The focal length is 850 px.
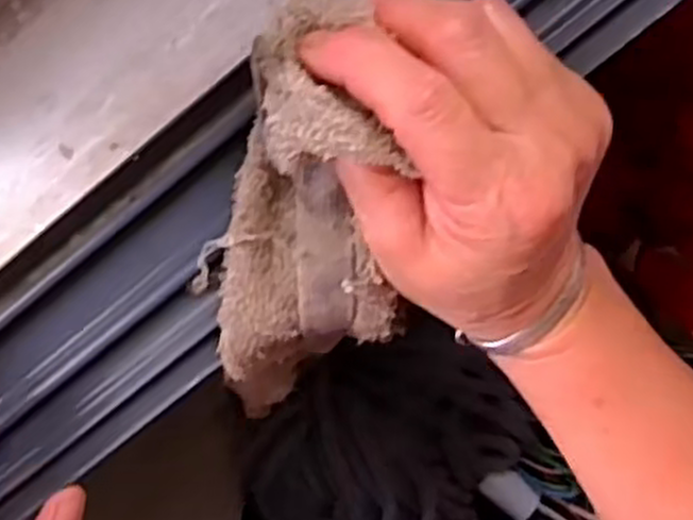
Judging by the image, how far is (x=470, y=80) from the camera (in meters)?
0.236

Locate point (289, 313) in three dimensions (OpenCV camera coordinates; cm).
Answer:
(-2.0, 1.8, 29.8)

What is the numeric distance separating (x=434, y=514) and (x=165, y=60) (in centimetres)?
42.8

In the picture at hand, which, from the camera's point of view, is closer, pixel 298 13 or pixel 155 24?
pixel 298 13

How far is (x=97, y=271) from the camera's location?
32.5 cm

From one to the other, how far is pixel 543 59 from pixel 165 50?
151 mm

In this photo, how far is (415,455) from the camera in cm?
61.9

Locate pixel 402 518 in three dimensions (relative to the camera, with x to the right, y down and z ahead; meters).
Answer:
(0.038, 0.180, 0.619)

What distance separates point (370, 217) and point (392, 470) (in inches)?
15.06

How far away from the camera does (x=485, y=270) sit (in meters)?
0.251

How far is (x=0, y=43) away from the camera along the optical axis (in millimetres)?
333

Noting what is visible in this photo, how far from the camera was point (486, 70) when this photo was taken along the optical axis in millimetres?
237

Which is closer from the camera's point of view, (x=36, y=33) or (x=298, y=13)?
(x=298, y=13)

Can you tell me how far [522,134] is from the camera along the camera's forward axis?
0.783 ft

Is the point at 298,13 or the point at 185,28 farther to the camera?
the point at 185,28

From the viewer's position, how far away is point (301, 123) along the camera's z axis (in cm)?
23.9

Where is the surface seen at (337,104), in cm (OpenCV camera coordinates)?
(-0.3, -4.4, 23.7)

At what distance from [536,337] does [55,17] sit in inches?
8.74

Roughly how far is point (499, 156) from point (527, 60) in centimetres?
3.5

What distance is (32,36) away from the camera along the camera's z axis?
332mm

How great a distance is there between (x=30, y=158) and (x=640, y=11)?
0.237 meters
